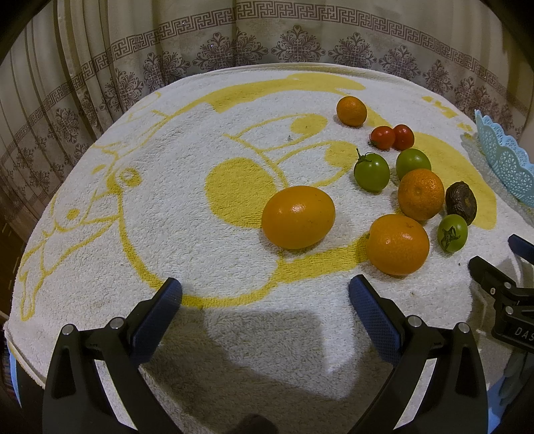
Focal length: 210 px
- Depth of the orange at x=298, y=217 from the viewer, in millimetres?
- 105 millimetres
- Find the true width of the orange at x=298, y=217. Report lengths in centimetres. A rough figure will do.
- 4 centimetres
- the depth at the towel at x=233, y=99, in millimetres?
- 255 millimetres
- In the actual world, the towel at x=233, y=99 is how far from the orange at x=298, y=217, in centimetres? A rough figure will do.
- 24 centimetres
